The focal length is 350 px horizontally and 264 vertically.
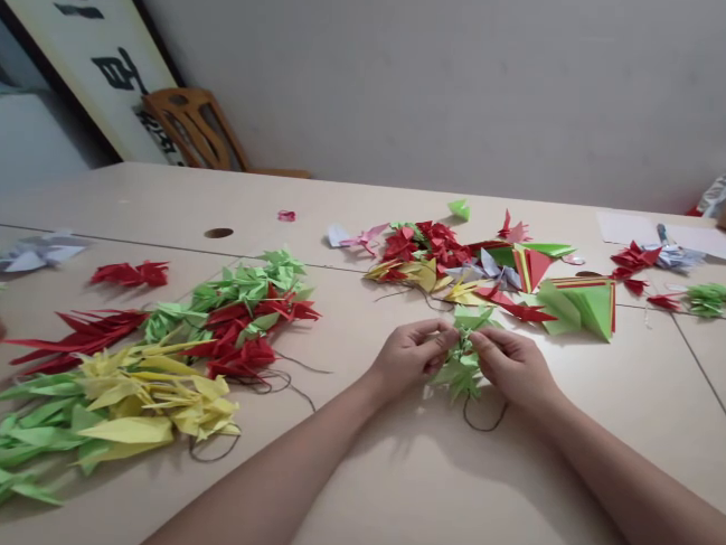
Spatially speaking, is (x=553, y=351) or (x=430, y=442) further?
(x=553, y=351)

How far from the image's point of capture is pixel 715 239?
69.0 centimetres

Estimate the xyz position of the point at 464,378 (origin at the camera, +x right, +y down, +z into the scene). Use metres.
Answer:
(0.108, 0.149, 0.350)

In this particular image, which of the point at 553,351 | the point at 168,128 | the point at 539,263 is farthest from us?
the point at 168,128

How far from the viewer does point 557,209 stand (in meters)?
0.88

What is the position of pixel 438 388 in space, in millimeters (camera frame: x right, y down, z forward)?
(86, 174, 375)

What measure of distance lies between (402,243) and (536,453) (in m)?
0.46

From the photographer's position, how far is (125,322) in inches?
20.61

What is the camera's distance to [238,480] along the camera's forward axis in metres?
0.26

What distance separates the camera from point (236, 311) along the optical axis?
488mm

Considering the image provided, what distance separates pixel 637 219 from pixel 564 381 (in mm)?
730

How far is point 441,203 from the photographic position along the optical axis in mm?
856

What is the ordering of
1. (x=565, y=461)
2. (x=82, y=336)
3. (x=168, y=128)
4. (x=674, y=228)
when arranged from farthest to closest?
(x=168, y=128) → (x=674, y=228) → (x=82, y=336) → (x=565, y=461)

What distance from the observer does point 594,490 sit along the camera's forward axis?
0.767 feet

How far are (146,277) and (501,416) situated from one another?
0.58 m

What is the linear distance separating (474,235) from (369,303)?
1.264ft

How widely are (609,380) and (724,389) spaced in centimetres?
14.1

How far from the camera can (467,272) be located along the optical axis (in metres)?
0.54

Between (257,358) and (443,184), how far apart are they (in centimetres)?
190.5

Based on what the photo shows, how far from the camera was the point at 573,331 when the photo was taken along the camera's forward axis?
44.3cm

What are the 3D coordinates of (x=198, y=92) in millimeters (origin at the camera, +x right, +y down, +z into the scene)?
(-812, -1211, 2158)

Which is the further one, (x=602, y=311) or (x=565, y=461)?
(x=602, y=311)

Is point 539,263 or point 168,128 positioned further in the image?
point 168,128
